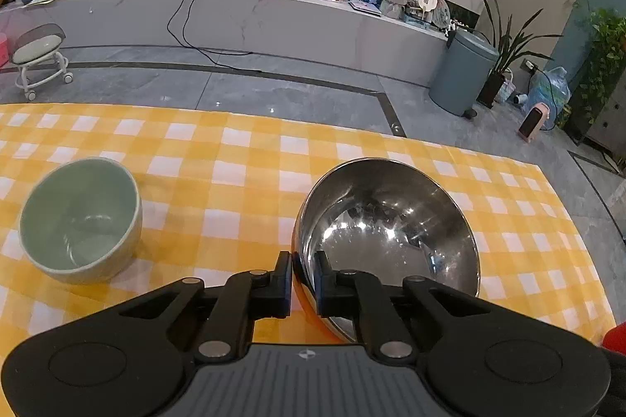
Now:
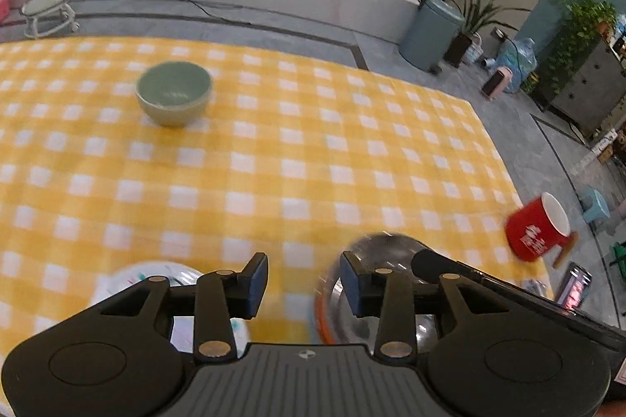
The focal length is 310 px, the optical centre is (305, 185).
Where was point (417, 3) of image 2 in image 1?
[444, 38]
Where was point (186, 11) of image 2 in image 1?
[190, 60]
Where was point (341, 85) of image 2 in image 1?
hidden
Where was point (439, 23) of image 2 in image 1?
[472, 61]
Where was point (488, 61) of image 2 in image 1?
[520, 97]
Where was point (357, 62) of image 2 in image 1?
[386, 114]
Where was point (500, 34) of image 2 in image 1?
[530, 66]
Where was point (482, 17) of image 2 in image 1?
[513, 49]
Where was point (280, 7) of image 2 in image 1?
[295, 52]
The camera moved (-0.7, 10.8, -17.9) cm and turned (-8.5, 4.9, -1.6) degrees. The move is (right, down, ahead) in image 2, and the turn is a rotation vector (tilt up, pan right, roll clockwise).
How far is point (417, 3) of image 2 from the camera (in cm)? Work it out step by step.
Same point in image 1: (444, 38)
Lens distortion: too large to triangulate
Depth ≈ 142.8 cm
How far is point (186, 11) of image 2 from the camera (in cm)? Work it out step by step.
Same point in image 1: (190, 60)
Lens distortion: too large to triangulate
Depth ≈ 124.6 cm
